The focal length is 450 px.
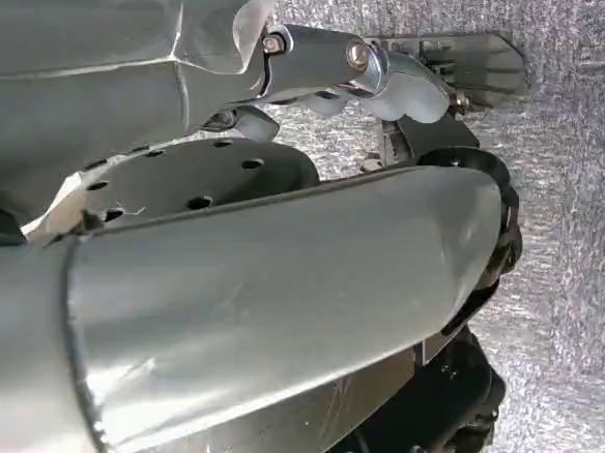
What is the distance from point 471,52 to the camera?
56.5cm

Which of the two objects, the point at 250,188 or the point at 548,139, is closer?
the point at 250,188

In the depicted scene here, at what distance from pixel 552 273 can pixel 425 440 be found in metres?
0.485

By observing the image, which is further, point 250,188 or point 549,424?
point 549,424

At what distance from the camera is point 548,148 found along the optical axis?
1.928ft

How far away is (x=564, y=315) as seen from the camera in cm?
70.3

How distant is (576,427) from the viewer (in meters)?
0.803

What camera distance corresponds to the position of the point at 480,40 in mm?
556

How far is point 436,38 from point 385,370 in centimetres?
49.7

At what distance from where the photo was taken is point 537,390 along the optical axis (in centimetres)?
80.7

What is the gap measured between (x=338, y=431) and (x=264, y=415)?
0.159ft

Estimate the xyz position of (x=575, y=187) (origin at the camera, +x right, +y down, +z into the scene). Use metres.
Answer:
(0.373, -0.053, 0.595)

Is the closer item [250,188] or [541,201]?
[250,188]

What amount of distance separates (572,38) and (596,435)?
0.701m

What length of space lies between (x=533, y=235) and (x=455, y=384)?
404 mm

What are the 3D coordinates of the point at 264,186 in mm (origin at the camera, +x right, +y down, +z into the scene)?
(-14, -15, 173)

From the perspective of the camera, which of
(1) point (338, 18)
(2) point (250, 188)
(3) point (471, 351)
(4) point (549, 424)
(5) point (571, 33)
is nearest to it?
(2) point (250, 188)

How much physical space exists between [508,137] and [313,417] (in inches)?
21.04

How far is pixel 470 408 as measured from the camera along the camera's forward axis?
1.075 feet

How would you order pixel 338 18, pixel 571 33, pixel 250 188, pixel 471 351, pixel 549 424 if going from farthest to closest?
pixel 549 424 → pixel 338 18 → pixel 571 33 → pixel 471 351 → pixel 250 188

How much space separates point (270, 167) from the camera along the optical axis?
18.4 centimetres

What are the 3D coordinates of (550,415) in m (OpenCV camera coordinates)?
(0.467, 0.356, 0.820)

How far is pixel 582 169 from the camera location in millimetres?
579
